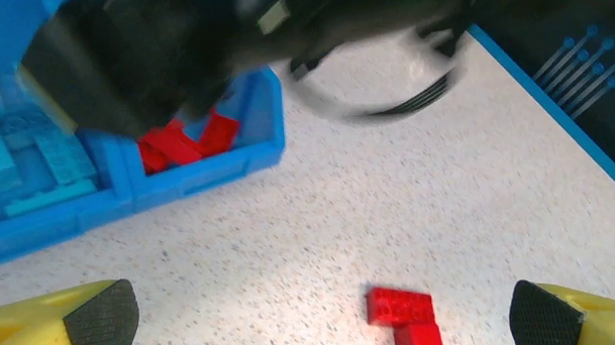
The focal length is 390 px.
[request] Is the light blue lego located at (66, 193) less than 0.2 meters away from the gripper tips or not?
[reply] No.
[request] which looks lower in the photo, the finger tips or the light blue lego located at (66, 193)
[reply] The finger tips.
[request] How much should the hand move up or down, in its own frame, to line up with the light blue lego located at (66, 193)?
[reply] Down 0.101 meters.
